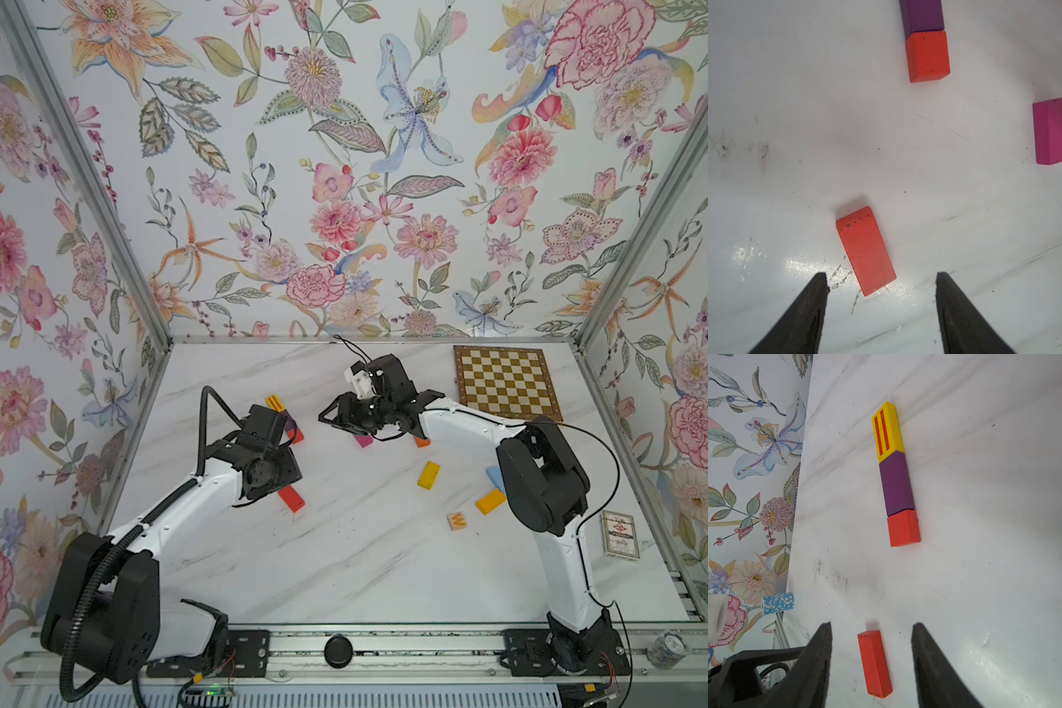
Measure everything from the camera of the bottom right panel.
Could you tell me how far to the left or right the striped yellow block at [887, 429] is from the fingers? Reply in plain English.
The left/right gap between the gripper fingers and the striped yellow block at [887, 429] measures 17 mm right.

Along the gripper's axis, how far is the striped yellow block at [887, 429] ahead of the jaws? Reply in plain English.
Ignoring sideways offset, the striped yellow block at [887, 429] is ahead of the fingertips along the gripper's pointing direction by 172 mm.

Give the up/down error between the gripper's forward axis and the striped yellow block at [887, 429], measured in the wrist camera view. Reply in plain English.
In the tool frame, the up-or-down offset from the tool line to the striped yellow block at [887, 429] is 77 mm up.

